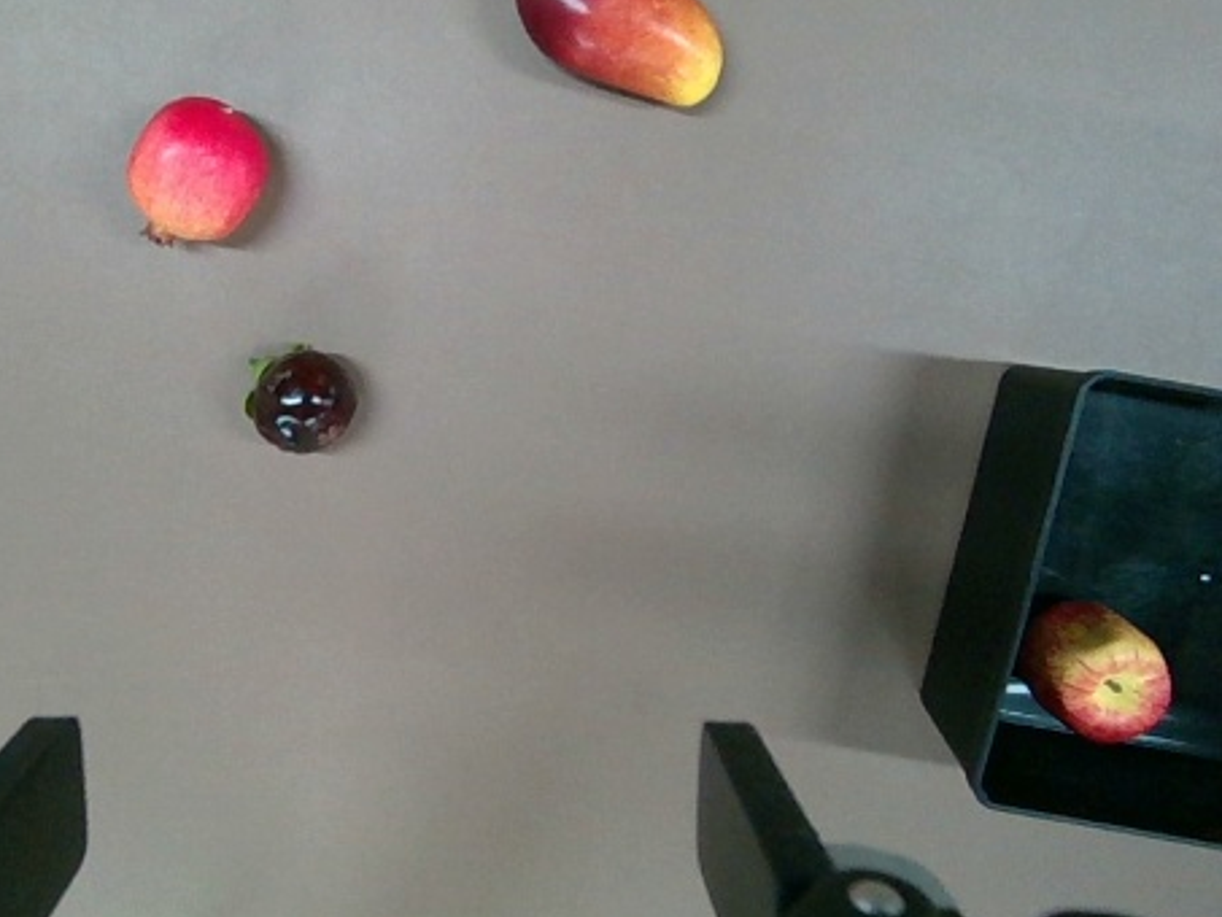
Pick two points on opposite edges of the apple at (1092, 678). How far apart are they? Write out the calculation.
True size ≈ 6.9 cm
Edges: (1058, 719), (1136, 626)
Size in pixels = sqrt((1136 - 1058)^2 + (719 - 626)^2) = 121 px
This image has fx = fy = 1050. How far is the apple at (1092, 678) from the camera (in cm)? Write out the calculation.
Depth = focal length * true size / size in pixels = 1050 * 6.9 / 121 = 59.9 cm
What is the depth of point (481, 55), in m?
0.607
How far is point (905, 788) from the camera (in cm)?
66.3
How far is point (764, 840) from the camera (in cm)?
11.8
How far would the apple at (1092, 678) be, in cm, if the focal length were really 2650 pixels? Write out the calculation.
Depth = focal length * true size / size in pixels = 2650 * 6.9 / 121 = 151.1 cm
